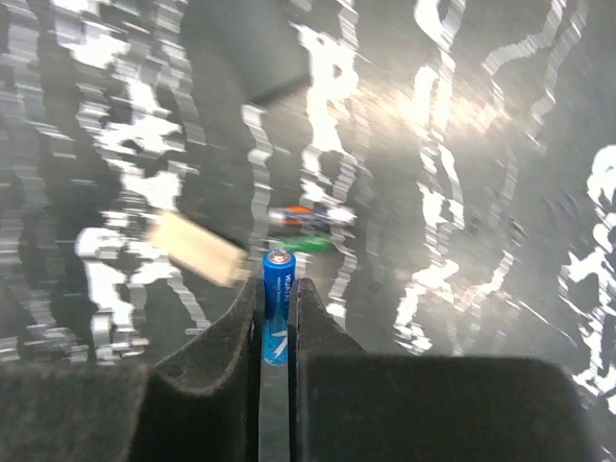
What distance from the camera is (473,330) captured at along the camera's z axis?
0.841 feet

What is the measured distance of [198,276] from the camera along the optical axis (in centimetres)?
26.6

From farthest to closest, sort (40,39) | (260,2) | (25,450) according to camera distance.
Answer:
1. (40,39)
2. (260,2)
3. (25,450)

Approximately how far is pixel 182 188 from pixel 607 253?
236 millimetres

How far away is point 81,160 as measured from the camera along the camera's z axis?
259 millimetres

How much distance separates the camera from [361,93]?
0.239 m

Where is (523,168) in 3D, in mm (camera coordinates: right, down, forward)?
(114, -33, 239)

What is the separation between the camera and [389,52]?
0.235 m

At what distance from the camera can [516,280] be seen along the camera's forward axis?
0.249 metres

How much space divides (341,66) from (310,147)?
0.148 ft

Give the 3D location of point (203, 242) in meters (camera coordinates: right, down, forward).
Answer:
(-0.059, 0.007, 0.256)

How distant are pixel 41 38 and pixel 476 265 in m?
0.273

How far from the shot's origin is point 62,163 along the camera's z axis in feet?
0.855

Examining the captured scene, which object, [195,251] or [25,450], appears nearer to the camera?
[25,450]

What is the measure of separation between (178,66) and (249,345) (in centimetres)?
20.1

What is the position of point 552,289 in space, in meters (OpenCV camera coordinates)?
(0.135, 0.032, 0.249)

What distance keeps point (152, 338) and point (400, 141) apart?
0.613 feet

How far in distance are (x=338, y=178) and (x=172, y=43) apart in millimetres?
116

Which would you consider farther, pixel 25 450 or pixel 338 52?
pixel 338 52

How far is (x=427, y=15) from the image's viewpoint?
0.230 m

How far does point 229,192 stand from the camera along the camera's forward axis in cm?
25.5

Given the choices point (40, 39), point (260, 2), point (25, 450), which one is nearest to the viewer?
point (25, 450)

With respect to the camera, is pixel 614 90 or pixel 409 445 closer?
pixel 409 445
